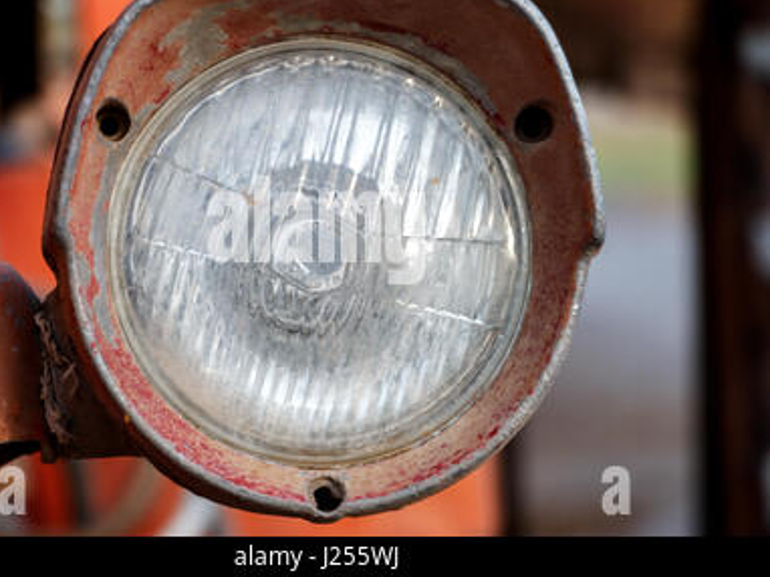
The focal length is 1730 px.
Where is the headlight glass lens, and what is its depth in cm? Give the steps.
Location: (319, 253)
Opposite edges: (214, 67), (424, 434)
Apparent size = sqrt((424 - 214)^2 + (434 - 67)^2) = 423 px
Real size ≈ 12.7 cm
Depth = focal length * real size / apparent size = 1730 * 12.7 / 423 = 51.9 cm
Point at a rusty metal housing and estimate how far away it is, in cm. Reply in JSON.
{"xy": [347, 11], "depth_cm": 52.2}
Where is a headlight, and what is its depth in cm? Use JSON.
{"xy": [321, 226], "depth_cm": 51.5}
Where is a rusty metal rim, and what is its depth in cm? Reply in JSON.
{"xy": [87, 309], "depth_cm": 49.1}
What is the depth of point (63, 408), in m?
0.54
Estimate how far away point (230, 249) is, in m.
0.51
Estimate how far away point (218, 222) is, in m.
0.51
